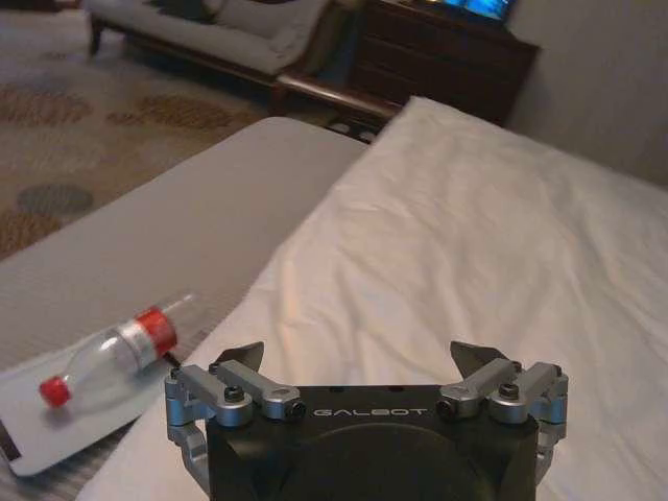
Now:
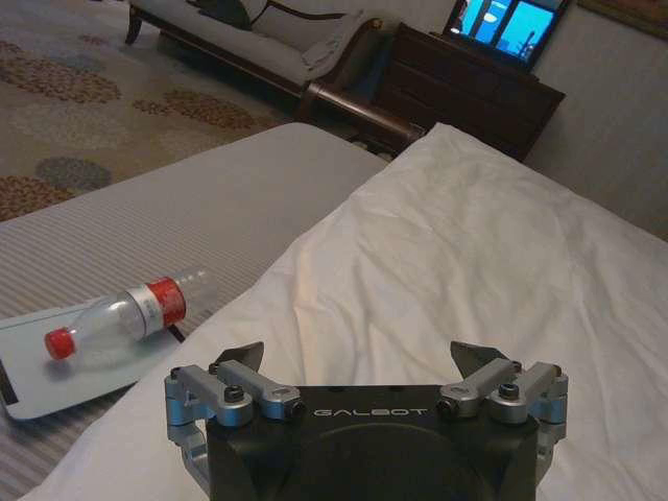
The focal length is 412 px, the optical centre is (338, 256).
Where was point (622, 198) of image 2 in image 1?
[611, 145]
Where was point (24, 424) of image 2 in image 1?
[29, 478]
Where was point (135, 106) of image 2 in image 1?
[109, 120]
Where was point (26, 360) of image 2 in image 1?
[24, 412]
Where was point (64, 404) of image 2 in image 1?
[67, 452]
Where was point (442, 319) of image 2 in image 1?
[431, 314]
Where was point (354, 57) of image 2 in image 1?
[322, 38]
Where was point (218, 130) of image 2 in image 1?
[196, 133]
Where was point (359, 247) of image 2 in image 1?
[341, 250]
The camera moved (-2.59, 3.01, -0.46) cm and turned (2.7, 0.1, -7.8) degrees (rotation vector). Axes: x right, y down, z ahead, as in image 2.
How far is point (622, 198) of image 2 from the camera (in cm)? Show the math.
Match in image 1: (611, 145)
Lens distortion: small
Without the rotation = (611, 145) rotated by (-2.7, -0.1, 7.8) degrees = (619, 203)
Shift in y = 203 - 198 = 5 px, too small to triangulate
Estimated depth ≈ 305.5 cm
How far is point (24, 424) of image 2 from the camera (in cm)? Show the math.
Match in image 1: (29, 478)
Lens distortion: small
Without the rotation = (29, 478) rotated by (-2.7, -0.1, 7.8) degrees = (-9, 458)
Shift in y = 458 - 424 = 34 px
Pixels from centre = 458 - 256 = 202 px
Depth = (focal length × move down - pixels from centre × move ahead) / shift = (412 × 3.01 - 202 × (-0.46)) / 34 = (1240.12 - (-92.92)) / 34 = 1333.04 / 34 = 39.2 cm
